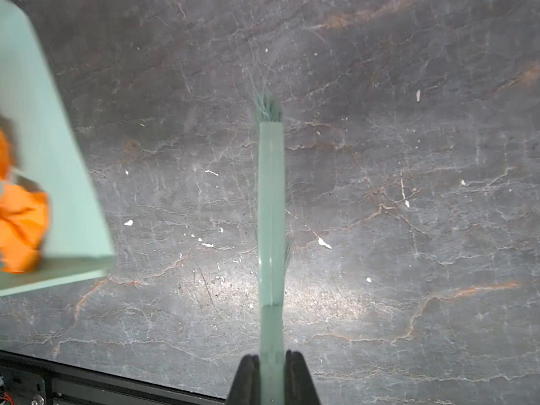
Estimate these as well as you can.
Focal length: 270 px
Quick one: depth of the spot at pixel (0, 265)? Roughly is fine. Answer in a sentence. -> Looking through the camera, the spot at pixel (0, 265) is about 0.20m away.
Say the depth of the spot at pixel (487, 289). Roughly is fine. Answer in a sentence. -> The distance between the lens and the spot at pixel (487, 289) is 0.25m.
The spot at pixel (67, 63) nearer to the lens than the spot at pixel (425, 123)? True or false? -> false
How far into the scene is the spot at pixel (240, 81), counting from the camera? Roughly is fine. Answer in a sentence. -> The camera sees the spot at pixel (240, 81) at a depth of 0.27m.
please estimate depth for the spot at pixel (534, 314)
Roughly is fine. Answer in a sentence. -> The range from the camera to the spot at pixel (534, 314) is 0.24m.
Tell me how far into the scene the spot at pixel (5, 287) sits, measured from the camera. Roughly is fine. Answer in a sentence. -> Looking through the camera, the spot at pixel (5, 287) is about 0.18m away.
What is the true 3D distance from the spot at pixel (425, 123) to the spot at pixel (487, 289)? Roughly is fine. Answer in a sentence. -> The Euclidean distance from the spot at pixel (425, 123) to the spot at pixel (487, 289) measures 0.15m.
